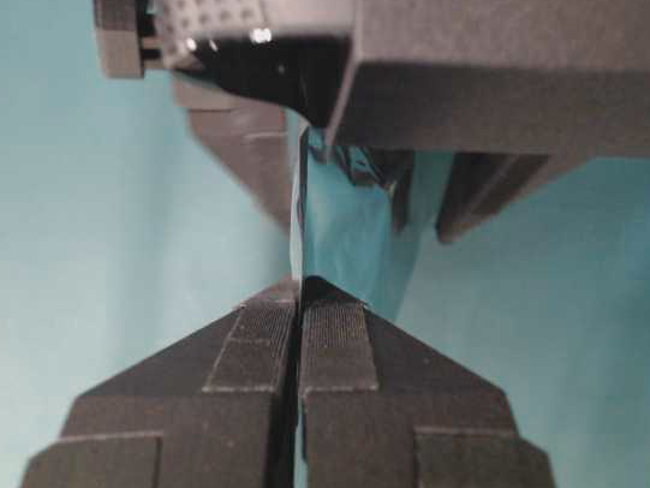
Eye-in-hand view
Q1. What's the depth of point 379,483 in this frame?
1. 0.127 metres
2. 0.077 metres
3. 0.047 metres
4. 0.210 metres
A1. 2

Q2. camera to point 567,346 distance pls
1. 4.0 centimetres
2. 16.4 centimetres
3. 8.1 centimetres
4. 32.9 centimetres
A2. 4

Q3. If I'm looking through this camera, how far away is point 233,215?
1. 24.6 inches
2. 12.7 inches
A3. 2

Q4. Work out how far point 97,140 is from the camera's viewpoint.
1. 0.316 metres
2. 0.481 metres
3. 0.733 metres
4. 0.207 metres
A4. 1

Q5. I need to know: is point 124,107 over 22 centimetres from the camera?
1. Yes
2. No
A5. 1

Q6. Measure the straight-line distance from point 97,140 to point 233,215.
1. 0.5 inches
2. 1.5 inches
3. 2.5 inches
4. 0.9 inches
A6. 3

